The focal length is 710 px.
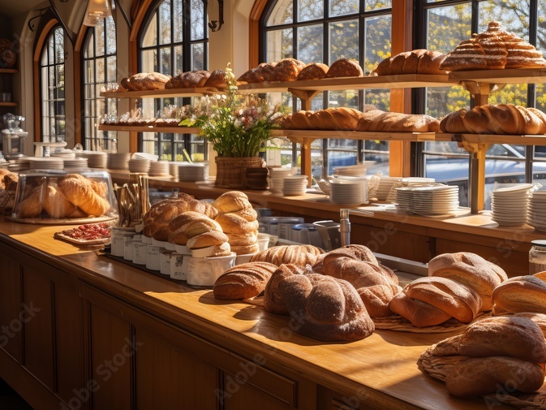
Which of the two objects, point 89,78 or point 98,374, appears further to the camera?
point 89,78

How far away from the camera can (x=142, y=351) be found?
2.20m

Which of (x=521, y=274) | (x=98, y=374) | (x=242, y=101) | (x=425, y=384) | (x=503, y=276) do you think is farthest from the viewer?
(x=242, y=101)

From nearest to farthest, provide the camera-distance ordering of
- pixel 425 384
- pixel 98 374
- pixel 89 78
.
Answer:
pixel 425 384 < pixel 98 374 < pixel 89 78

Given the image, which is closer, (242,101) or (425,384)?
(425,384)

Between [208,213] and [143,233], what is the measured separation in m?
0.27

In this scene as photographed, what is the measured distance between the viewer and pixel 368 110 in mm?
4750

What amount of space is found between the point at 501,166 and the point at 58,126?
7725 mm

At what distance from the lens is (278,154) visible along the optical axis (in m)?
6.20

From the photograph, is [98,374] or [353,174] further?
[353,174]

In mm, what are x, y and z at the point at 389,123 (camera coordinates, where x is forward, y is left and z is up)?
(4099, -679, 476)

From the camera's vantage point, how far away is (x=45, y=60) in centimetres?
1077

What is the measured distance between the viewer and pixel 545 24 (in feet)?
13.0

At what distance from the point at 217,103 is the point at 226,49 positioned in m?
1.43

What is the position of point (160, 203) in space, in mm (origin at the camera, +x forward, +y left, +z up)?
(2329, 367, 5)

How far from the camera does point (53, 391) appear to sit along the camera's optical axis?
9.63ft

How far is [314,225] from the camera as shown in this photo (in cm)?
253

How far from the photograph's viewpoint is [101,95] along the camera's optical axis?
7123 millimetres

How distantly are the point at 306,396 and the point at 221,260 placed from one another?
0.66m

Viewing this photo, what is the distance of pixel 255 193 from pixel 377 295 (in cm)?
309

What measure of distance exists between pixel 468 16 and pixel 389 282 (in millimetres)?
3121

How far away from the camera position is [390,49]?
4994 mm

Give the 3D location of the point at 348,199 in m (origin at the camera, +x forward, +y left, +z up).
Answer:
(4.12, -0.44, 0.03)
